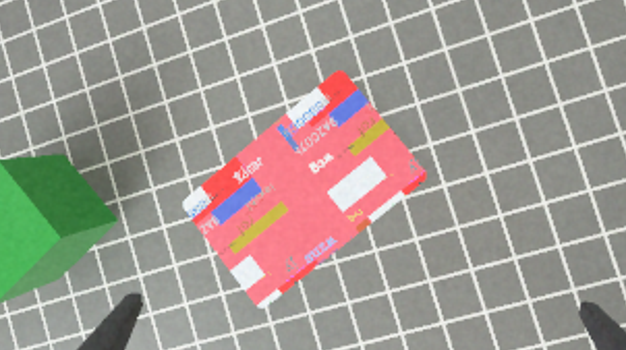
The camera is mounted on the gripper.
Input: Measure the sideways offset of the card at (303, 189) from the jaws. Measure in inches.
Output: 0.7 in left
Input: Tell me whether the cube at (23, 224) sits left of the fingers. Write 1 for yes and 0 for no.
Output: 1
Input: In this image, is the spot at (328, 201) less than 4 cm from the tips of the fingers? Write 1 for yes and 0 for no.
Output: 0
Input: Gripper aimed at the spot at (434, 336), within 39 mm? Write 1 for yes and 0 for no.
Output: 0
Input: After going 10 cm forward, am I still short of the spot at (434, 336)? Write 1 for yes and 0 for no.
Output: 0
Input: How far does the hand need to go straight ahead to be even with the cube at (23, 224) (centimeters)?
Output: 7.2 cm
